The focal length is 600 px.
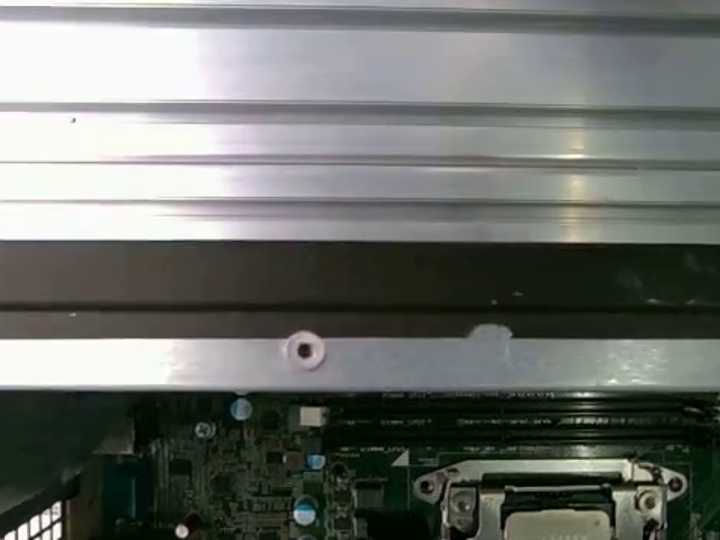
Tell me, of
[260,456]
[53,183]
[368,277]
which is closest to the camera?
[368,277]

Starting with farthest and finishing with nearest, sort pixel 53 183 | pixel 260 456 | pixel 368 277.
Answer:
pixel 53 183 → pixel 260 456 → pixel 368 277

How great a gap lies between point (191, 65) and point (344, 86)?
0.208 ft

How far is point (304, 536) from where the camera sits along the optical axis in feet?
0.702

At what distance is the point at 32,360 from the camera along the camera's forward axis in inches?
2.87

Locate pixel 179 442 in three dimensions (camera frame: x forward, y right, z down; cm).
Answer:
(21.8, -6.7, 6.4)

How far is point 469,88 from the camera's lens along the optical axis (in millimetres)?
253

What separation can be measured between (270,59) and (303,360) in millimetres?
205

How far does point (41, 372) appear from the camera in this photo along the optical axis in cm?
7.3

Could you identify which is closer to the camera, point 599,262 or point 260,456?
point 599,262

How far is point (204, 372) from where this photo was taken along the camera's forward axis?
0.240ft

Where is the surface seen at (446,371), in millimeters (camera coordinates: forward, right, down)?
(74, 11, 13)

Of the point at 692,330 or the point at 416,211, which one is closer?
the point at 692,330

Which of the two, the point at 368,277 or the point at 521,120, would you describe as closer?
the point at 368,277

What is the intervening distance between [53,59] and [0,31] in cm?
2.5

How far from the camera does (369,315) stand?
7.4 cm

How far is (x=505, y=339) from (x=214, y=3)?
228mm

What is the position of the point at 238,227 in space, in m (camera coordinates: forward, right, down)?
(0.251, -0.050, -0.017)

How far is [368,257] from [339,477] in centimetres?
16.3

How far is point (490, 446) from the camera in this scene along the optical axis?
0.717 feet

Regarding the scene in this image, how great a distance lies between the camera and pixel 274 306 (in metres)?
0.073

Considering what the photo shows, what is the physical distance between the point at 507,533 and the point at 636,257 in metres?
0.168

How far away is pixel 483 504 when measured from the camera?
0.211 meters
